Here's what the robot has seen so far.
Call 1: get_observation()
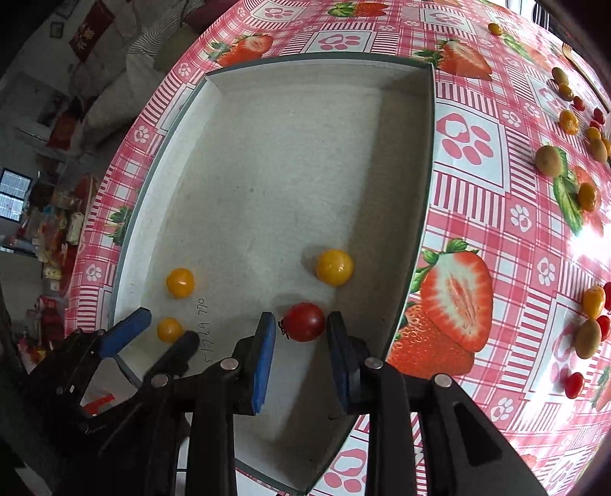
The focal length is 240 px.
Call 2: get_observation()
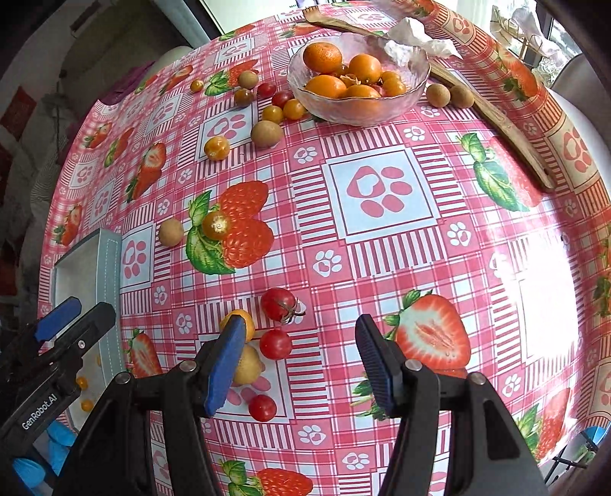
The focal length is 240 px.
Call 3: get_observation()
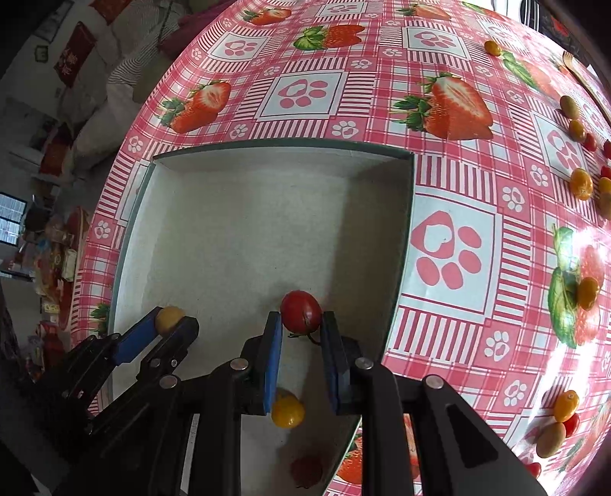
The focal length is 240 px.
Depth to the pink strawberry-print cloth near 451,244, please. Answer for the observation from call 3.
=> around 0.114 m
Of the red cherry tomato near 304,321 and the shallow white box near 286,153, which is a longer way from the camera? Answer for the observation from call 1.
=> the shallow white box
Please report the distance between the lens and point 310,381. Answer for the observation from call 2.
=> around 0.143 m
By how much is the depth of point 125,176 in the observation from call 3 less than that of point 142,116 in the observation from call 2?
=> 0.122 m
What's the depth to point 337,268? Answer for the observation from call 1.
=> around 0.118 m
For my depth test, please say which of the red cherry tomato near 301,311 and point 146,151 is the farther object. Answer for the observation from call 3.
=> point 146,151
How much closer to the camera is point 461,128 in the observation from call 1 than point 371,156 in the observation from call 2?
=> 0.048 m
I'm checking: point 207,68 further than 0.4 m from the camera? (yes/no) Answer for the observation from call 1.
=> no
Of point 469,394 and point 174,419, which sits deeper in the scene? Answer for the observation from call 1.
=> point 469,394
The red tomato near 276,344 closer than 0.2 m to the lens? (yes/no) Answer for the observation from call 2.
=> yes
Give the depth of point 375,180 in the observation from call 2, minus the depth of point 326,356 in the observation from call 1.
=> 0.035 m
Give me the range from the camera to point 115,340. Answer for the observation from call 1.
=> around 0.132 m
